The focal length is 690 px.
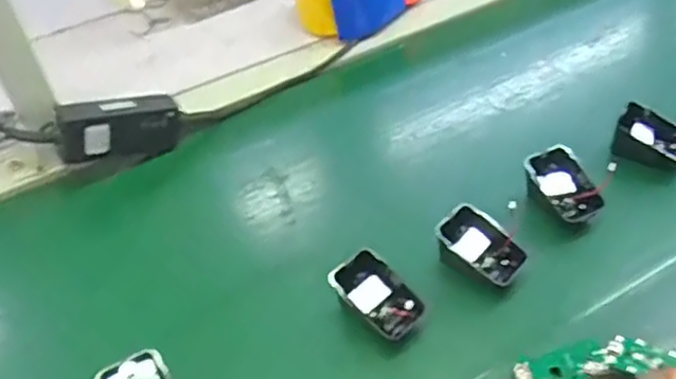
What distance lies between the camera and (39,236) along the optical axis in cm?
66.3

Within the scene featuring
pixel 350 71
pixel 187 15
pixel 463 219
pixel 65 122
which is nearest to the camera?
pixel 463 219

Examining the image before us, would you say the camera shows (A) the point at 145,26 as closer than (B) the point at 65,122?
No

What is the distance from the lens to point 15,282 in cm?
65.1

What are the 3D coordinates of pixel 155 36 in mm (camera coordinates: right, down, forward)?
(-234, -196, 877)

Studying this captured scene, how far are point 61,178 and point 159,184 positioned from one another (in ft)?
0.30

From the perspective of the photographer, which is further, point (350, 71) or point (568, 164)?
point (350, 71)

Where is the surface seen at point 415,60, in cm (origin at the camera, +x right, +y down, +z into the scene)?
(10.3, -17.1, 90.9)

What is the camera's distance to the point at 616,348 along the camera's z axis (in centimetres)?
48.4

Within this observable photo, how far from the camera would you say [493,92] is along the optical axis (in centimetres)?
76.5

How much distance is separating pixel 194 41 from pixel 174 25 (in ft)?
0.23

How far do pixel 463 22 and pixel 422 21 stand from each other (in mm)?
68

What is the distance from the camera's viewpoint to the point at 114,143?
25.86 inches

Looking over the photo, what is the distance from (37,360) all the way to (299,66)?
40.6cm

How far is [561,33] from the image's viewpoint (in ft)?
3.54

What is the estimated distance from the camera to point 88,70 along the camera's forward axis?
81.3 centimetres

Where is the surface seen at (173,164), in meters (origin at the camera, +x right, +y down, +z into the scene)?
(-0.167, -0.025, 0.693)

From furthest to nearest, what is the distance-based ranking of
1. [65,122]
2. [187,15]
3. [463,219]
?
1. [187,15]
2. [65,122]
3. [463,219]

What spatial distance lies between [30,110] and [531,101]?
1.659 ft

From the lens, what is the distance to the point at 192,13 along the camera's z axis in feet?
2.95

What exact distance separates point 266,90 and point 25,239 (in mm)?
287

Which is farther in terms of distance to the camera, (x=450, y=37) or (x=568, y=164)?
(x=450, y=37)

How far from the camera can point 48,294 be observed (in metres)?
0.66
